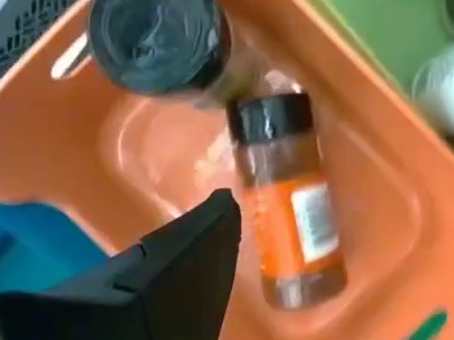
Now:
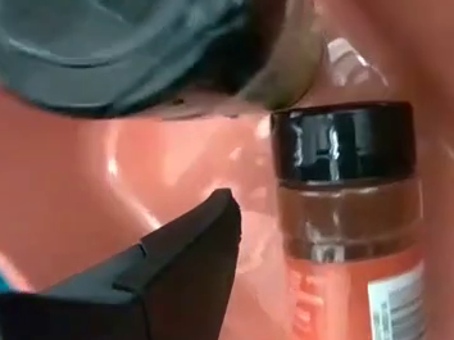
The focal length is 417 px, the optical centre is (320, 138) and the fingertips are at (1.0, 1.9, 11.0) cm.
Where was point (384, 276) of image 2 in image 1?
[299, 189]
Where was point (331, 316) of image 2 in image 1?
[272, 217]
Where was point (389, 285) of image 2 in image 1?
[303, 194]
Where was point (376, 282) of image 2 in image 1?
[295, 193]
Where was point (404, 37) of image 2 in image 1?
[301, 56]
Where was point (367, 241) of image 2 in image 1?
[288, 170]
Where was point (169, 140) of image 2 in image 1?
[161, 124]
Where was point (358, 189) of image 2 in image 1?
[280, 141]
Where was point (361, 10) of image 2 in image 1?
[277, 42]
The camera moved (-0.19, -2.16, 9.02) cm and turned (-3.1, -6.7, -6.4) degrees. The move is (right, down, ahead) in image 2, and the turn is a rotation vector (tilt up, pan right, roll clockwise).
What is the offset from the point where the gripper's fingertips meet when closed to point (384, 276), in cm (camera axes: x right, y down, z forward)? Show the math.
Match in image 1: (299, 189)
Lens distortion: small
Without the rotation = (299, 189) rotated by (3.1, 6.7, 6.4) degrees = (343, 166)
Shift in y = 166 - 276 = -110 px
Pixels from centre = 166 - 138 = 28 px
Depth = (focal length × move down - pixels from centre × move ahead) / shift = (417 × (-2.16) - 28 × 9.02) / (-110) = (-900.72 - 252.56) / (-110) = -1153.28 / (-110) = 10.5 cm
Right of the camera = (x - centre x) × depth / focal length = (384 - 320) × 10.5 / 417 = 1.6 cm
Down from the camera = (y - centre y) × depth / focal length = (276 - 138) × 10.5 / 417 = 3.5 cm
Offset = (right, down, depth) - fingertips = (1.6, 3.5, 10.5) - (1.0, 1.9, 11.0) = (0.6, 1.6, -0.5) cm
Would the fingertips close on that exact spot? maybe
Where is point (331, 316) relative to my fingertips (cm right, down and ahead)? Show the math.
Match in image 1: (272, 217)
Lens distortion: small
Without the rotation = (272, 217) rotated by (3.1, 6.7, 6.4) degrees = (314, 190)
Shift in y = 190 - 316 = -126 px
Pixels from centre = 190 - 138 = 52 px
Depth = (focal length × move down - pixels from centre × move ahead) / shift = (417 × (-2.16) - 52 × 9.02) / (-126) = (-900.72 - 469.04) / (-126) = -1369.76 / (-126) = 10.9 cm
Right of the camera = (x - centre x) × depth / focal length = (331 - 320) × 10.9 / 417 = 0.3 cm
Down from the camera = (y - centre y) × depth / focal length = (316 - 138) × 10.9 / 417 = 4.7 cm
Offset = (right, down, depth) - fingertips = (0.3, 4.7, 10.9) - (1.0, 1.9, 11.0) = (-0.7, 2.8, -0.1) cm
Would the fingertips close on that exact spot? no
